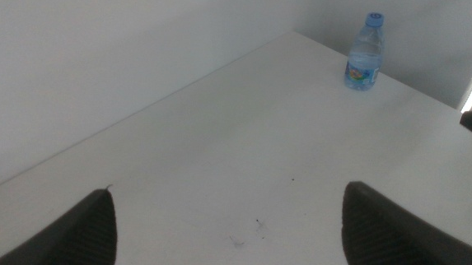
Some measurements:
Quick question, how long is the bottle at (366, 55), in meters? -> Estimated 0.160 meters.
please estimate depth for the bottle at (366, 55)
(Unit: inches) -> Around 28.8 inches.
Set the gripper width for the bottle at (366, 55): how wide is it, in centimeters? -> 5.7 centimeters
